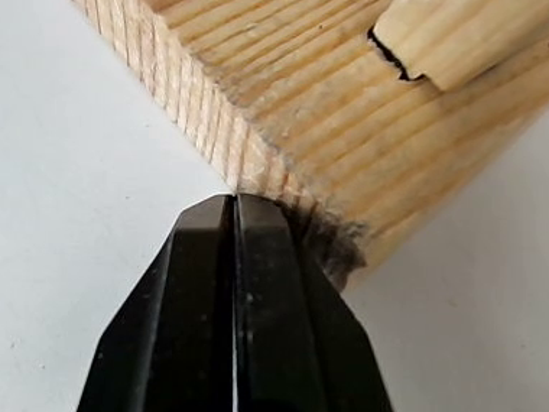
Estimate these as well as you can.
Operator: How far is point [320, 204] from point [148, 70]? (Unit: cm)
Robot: 5.6 cm.
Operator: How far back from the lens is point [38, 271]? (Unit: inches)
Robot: 3.7 in.
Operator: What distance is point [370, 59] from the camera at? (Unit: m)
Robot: 0.102 m.
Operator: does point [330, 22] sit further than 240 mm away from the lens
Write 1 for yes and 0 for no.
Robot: 0
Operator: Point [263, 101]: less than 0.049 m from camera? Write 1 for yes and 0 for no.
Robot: 0
